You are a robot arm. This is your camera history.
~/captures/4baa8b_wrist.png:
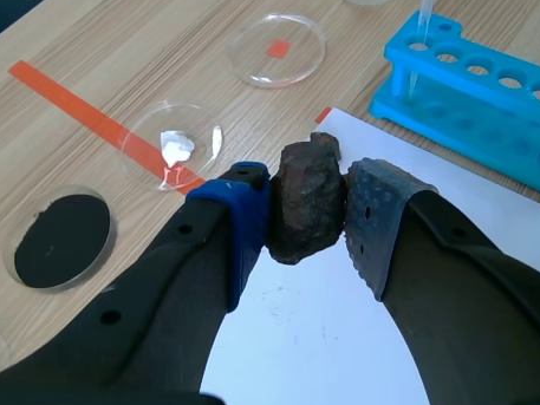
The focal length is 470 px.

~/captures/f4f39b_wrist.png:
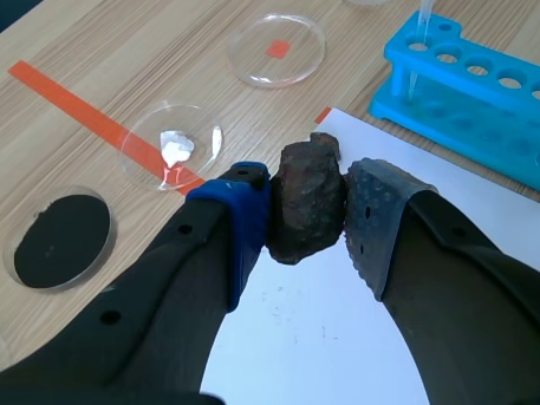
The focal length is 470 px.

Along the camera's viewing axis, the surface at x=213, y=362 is 30.7 cm out.
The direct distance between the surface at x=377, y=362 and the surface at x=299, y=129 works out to 19.4 cm.
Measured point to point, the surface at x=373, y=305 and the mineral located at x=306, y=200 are 19.1 cm apart.
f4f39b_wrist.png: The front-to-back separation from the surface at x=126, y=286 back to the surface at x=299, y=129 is 30.7 cm.
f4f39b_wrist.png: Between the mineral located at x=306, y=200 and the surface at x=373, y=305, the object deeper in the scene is the surface at x=373, y=305.
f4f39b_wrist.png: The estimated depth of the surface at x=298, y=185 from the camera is 14.2 cm.
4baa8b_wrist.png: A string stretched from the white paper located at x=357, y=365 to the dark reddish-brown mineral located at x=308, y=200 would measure 19.6 cm.
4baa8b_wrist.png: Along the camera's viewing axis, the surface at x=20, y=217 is 38.9 cm out.
